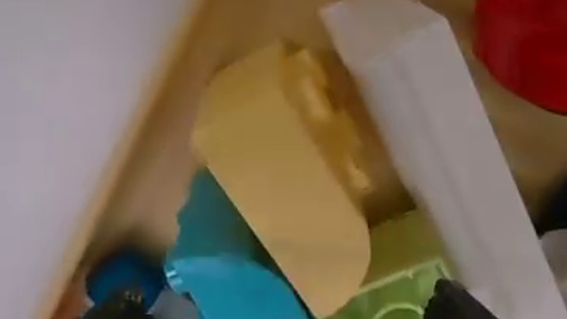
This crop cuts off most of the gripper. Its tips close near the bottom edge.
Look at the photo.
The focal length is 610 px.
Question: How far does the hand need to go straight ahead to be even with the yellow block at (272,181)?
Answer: 2.1 centimeters.

